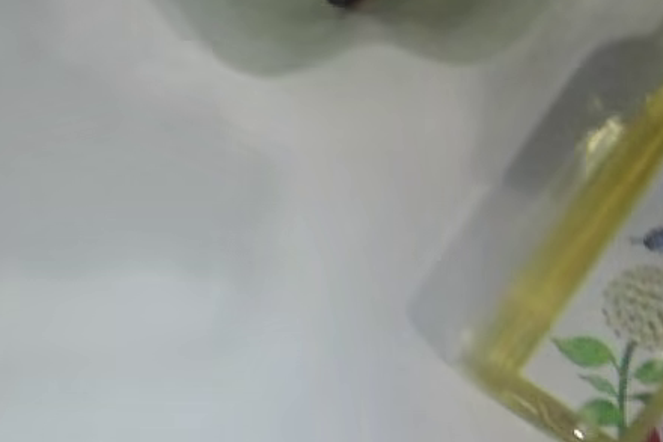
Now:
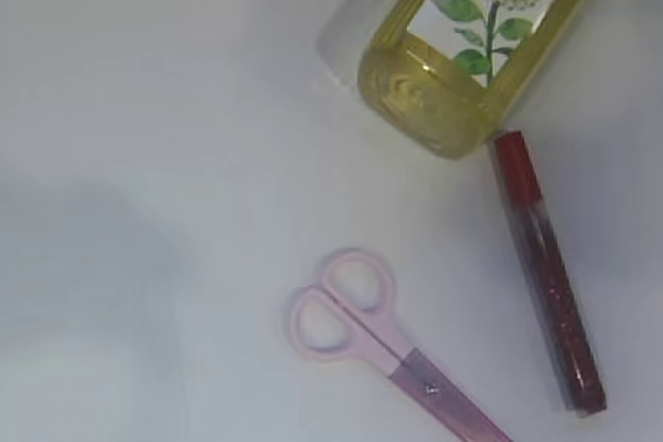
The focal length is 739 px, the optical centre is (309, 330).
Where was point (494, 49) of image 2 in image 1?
[629, 396]
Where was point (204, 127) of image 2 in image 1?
[284, 405]
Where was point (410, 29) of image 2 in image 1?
[524, 373]
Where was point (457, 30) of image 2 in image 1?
[582, 376]
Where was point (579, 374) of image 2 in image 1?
out of view
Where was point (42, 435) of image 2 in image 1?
out of view
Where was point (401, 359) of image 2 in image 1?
out of view
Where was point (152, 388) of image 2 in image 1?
out of view
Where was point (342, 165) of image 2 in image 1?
out of view
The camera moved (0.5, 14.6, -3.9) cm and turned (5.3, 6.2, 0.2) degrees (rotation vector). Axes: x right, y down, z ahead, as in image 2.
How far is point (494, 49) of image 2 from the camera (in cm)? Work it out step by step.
Match in image 1: (629, 396)
Lens distortion: small
Corrected for the turn = (629, 396) rotated by (-5.3, -6.2, -0.2) degrees = (541, 461)
Parallax in y = 461 - 49 = 412 px
Pixels from centre = 461 - 330 = 131 px
Depth = (focal length * move down - pixels from centre * move ahead) / parallax = (739 * 14.6 - 131 * (-3.9)) / 412 = (10789.4 - (-510.9)) / 412 = 11300.3 / 412 = 27.4 cm
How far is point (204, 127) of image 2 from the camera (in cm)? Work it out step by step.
Match in image 1: (284, 405)
Lens distortion: small
Corrected for the turn = (284, 405) rotated by (-5.3, -6.2, -0.2) degrees = (203, 476)
Parallax in y = 476 - 127 = 349 px
Pixels from centre = 476 - 330 = 146 px
Depth = (focal length * move down - pixels from centre * move ahead) / parallax = (739 * 14.6 - 146 * (-3.9)) / 349 = (10789.4 - (-569.4)) / 349 = 11358.8 / 349 = 32.5 cm
